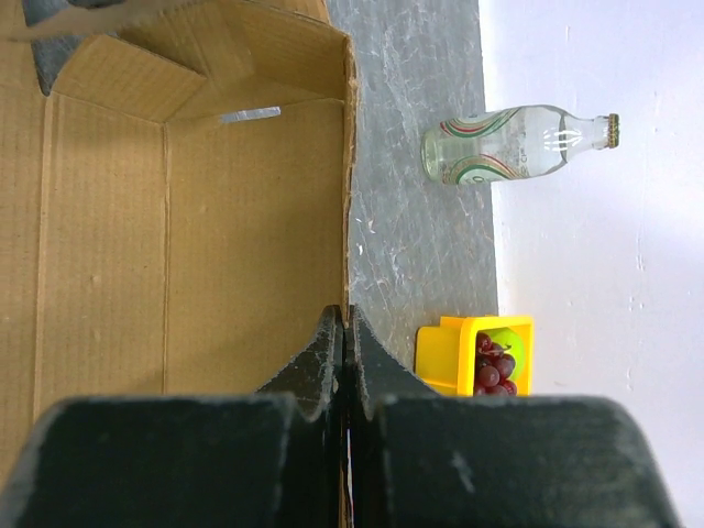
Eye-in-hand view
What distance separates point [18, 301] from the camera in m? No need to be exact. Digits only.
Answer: 0.16
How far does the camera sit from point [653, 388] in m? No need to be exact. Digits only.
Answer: 0.60
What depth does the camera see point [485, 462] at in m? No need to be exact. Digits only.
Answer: 0.03
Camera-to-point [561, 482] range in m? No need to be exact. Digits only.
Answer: 0.03
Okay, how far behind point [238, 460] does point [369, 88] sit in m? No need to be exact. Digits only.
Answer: 0.32
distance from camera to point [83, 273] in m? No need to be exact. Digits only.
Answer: 0.17
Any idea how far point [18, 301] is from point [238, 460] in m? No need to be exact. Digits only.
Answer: 0.17
